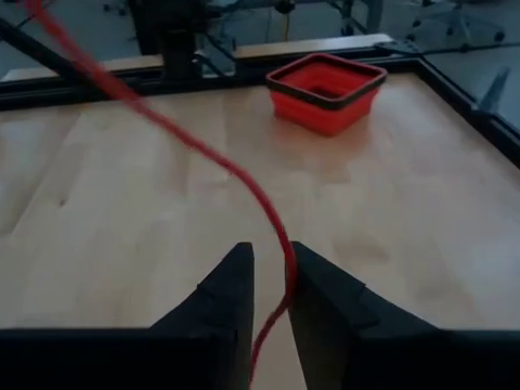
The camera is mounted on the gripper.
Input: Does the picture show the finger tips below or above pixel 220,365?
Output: Above
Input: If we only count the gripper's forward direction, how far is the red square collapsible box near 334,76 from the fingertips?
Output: 0.423 m
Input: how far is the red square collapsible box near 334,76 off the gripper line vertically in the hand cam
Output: Up by 0.041 m
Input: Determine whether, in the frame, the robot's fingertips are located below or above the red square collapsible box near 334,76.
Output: Below
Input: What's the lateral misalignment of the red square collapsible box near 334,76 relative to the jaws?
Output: Right by 0.128 m
